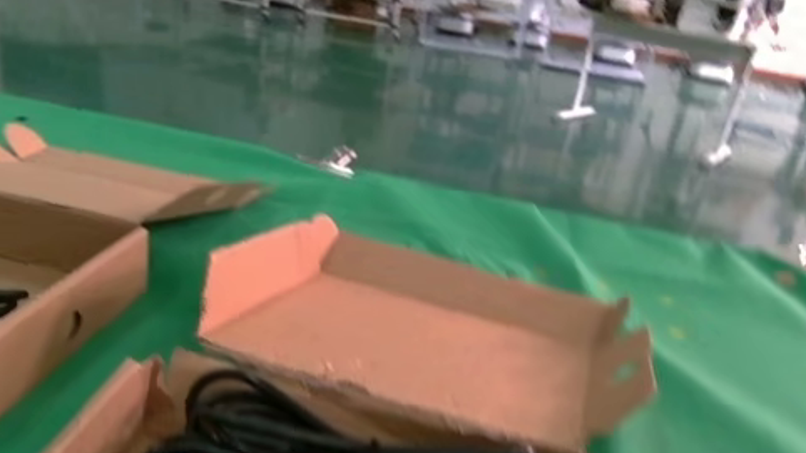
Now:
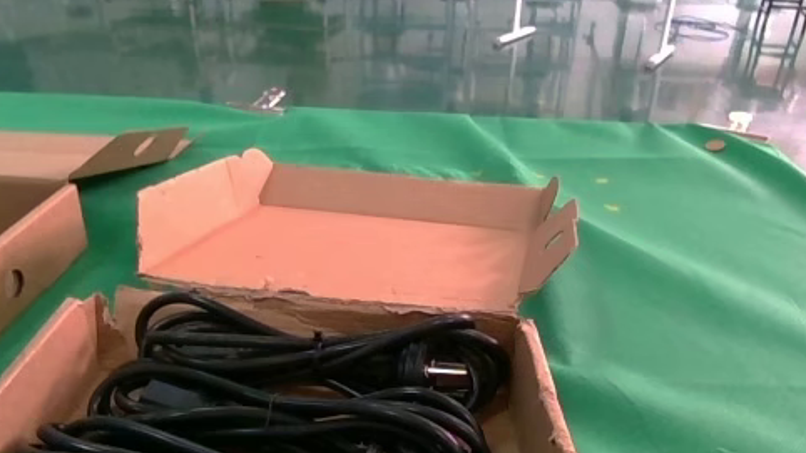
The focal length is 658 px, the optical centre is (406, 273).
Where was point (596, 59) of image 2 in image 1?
[649, 148]
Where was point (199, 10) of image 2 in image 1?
[271, 42]
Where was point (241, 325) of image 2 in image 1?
[295, 414]
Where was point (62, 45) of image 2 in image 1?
[136, 56]
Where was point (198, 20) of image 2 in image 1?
[267, 51]
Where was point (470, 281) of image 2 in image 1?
[533, 402]
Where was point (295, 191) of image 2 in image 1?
[357, 264]
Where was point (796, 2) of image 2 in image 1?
out of view
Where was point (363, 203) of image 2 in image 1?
[425, 289]
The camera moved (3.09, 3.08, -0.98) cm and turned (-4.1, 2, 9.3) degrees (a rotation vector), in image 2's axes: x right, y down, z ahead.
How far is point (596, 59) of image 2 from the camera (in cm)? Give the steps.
Match in image 1: (649, 148)
Lens distortion: small
Corrected for the turn = (649, 148) rotated by (4.1, -2, -9.3) degrees = (600, 64)
Shift in y = 64 − 59 = 5 px, too small to triangulate
Estimated depth ≈ 313.9 cm
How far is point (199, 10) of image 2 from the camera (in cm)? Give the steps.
Match in image 1: (271, 42)
Lens distortion: small
Corrected for the turn = (271, 42) rotated by (4.1, -2, -9.3) degrees = (202, 14)
Shift in y = 14 − 10 = 4 px, too small to triangulate
Estimated depth ≈ 390.4 cm
